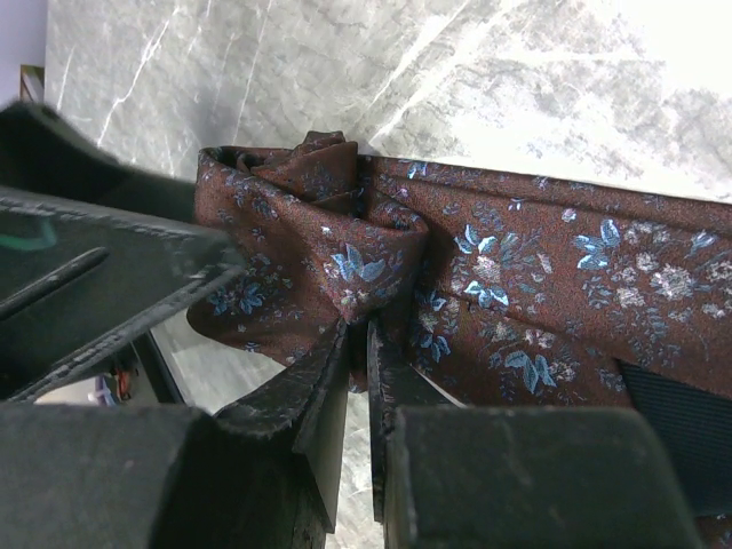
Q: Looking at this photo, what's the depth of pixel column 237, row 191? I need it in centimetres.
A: Pixel column 237, row 191 appears at a camera distance of 13.6cm.
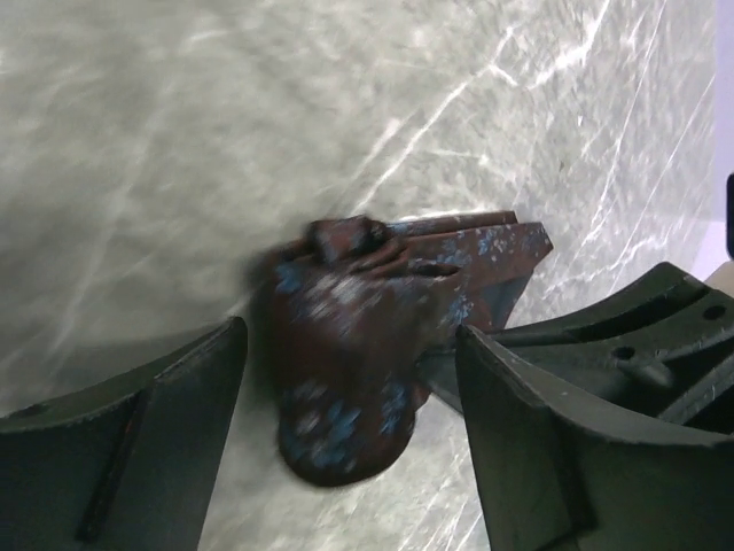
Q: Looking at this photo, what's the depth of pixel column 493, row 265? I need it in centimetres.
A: Pixel column 493, row 265 appears at a camera distance of 24.3cm.
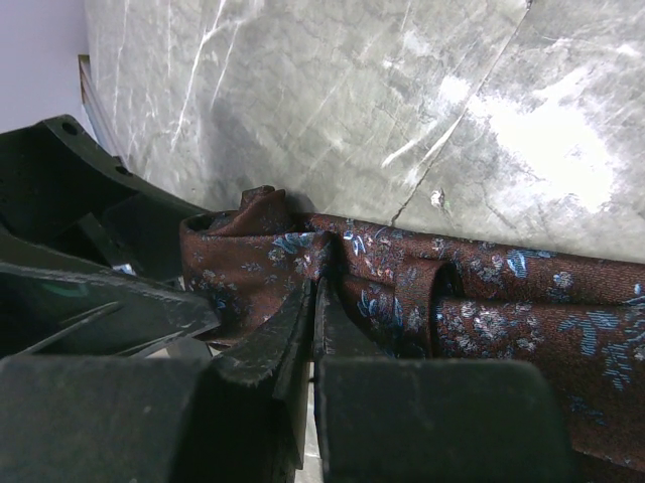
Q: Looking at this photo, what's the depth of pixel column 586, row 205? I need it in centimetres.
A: Pixel column 586, row 205 appears at a camera distance of 8.3cm.
